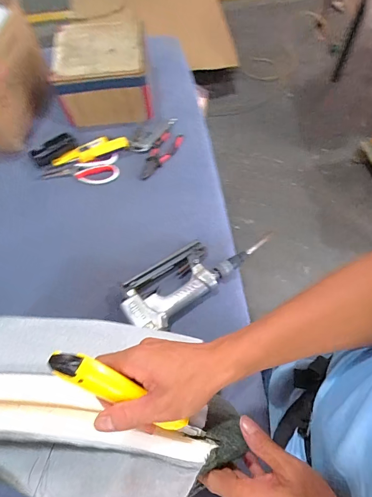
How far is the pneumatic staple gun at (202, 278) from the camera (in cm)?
59.1
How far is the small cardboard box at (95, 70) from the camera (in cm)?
77.7
